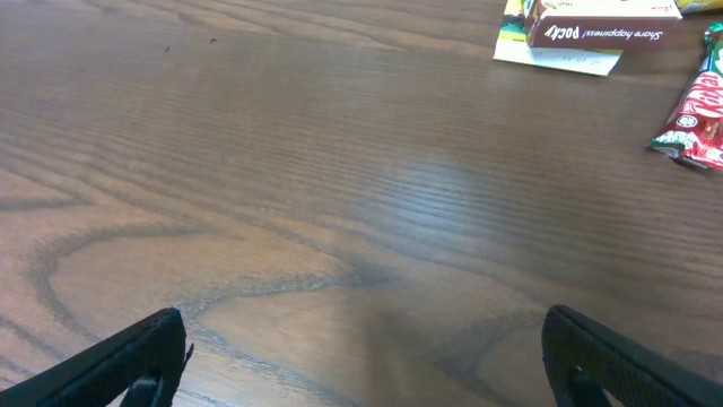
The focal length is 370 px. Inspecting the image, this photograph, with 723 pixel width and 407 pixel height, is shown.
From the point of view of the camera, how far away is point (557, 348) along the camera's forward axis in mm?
88

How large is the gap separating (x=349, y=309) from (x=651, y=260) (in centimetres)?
15.8

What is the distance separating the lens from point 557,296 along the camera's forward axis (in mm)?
182

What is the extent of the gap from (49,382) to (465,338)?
6.22 inches

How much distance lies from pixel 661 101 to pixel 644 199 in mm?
85

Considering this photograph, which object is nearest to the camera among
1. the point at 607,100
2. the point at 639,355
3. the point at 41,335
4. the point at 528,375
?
the point at 639,355

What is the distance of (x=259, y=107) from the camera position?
259mm

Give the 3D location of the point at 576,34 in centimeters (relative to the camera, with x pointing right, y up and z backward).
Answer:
(14.4, 11.0, -23.9)

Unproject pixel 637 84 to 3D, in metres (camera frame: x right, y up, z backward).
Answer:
(0.194, 0.082, -0.252)

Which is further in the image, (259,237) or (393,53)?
(393,53)

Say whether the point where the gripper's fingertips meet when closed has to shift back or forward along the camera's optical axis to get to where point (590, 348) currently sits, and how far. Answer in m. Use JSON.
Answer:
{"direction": "back", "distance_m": 0.019}

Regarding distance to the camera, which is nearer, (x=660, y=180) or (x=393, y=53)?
(x=660, y=180)

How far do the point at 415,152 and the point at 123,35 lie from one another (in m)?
0.275

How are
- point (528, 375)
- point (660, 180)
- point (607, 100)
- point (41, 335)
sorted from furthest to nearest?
1. point (607, 100)
2. point (660, 180)
3. point (41, 335)
4. point (528, 375)

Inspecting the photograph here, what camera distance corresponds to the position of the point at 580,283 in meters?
0.185

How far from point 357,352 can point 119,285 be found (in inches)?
5.29

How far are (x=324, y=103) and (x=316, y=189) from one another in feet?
0.235

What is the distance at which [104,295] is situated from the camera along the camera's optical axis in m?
0.195

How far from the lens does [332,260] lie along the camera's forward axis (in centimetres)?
19.9

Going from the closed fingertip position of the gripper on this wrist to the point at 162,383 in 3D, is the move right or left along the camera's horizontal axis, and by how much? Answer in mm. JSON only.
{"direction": "left", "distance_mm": 46}

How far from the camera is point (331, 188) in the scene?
0.729ft

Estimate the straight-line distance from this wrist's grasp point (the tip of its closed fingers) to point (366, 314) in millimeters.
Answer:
91

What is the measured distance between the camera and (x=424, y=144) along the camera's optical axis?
0.773ft

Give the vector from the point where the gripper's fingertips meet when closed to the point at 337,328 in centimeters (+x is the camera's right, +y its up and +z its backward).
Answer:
(-1.0, -2.7, -8.6)

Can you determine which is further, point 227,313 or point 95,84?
point 95,84

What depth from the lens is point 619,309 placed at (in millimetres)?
177

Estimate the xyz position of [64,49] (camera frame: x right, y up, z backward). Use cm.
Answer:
(-24.8, 12.9, -30.7)
